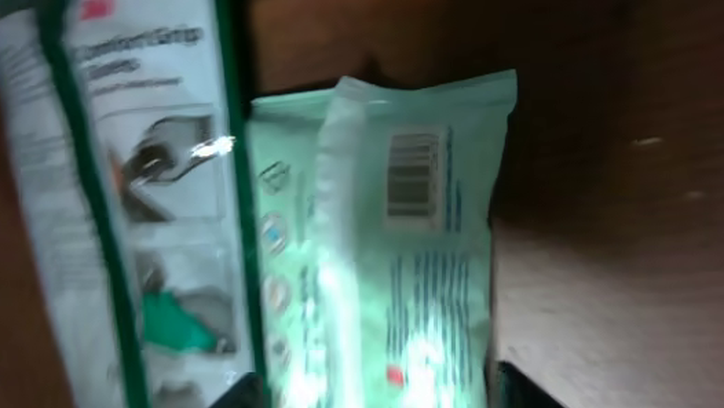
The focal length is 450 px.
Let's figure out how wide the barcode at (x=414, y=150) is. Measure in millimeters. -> around 14 millimeters
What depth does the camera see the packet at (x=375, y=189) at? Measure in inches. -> around 4.8 inches
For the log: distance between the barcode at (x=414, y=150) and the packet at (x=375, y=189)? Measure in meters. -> around 0.015 meters
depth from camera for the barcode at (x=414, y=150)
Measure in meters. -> around 0.118 meters
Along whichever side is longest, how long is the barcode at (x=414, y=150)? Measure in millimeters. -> around 24 millimeters
